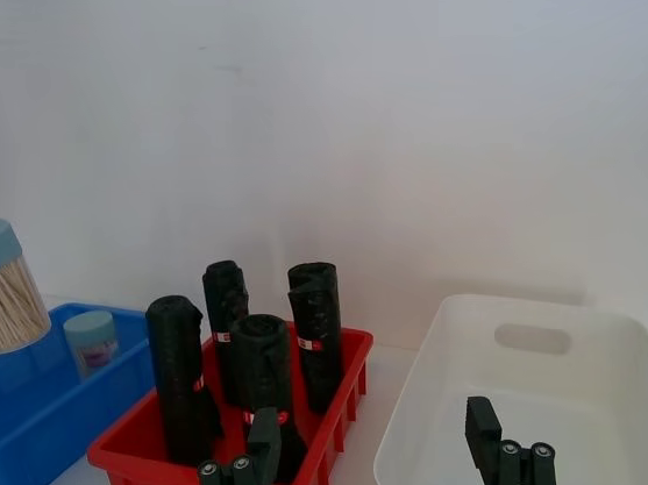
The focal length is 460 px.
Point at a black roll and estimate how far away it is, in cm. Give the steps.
Pixel: (313, 282)
Edges: (298, 339), (340, 336)
Size in pixels = sqrt((340 - 298)^2 + (339 - 336)^2) = 42 px
Physical size: about 4.2 cm
Distance from the camera = focal length * physical size / size in pixels = 460 * 4.2 / 42 = 46.0 cm
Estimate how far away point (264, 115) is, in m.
0.562
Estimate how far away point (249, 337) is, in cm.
32.8
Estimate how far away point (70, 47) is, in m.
0.596
